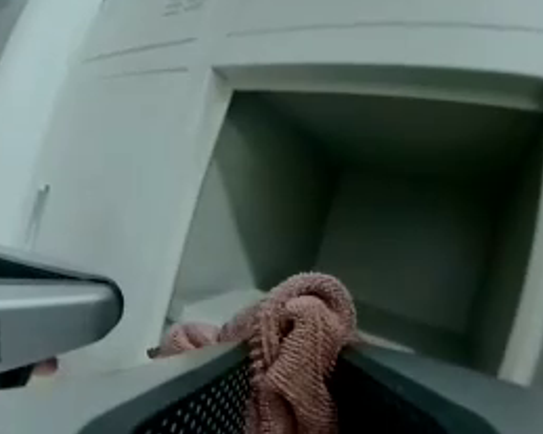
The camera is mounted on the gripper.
**Question:** Give a pixel on the cloth, and its distance along the optical axis in centimetres.
**Answer:** 300,323, 10.0 cm

**Question:** The spot at 330,57 is it farther from camera than the spot at 15,105? Write 1 for yes and 0 for no.
**Answer:** 0

**Question:** how far away is the spot at 281,28 from the spot at 298,101
Tell me briefly.
**Answer:** Straight-line distance, the spot at 298,101 to the spot at 281,28: 7.0 cm.

